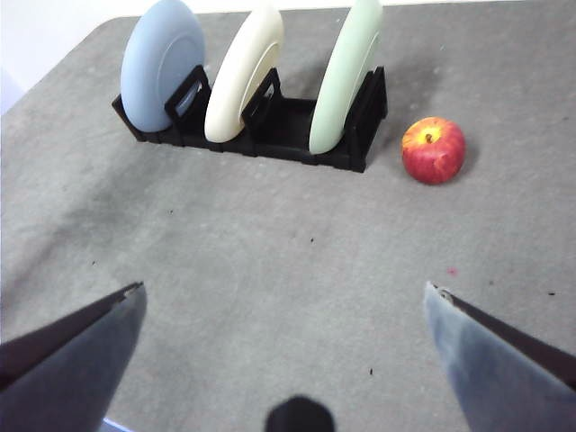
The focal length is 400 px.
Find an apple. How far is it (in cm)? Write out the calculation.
Position in the image: (433, 143)
Edge pixels: (433, 117), (433, 184)
Size in pixels = 184 − 117 = 67 px
Real size ≈ 7.6 cm
Distance = focal length × real size / size in pixels = 400 × 7.6 / 67 = 45.4 cm
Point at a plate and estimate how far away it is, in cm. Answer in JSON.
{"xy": [165, 49], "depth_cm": 54.0}
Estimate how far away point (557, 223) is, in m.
0.422
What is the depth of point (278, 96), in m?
0.623
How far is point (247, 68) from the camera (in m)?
0.475
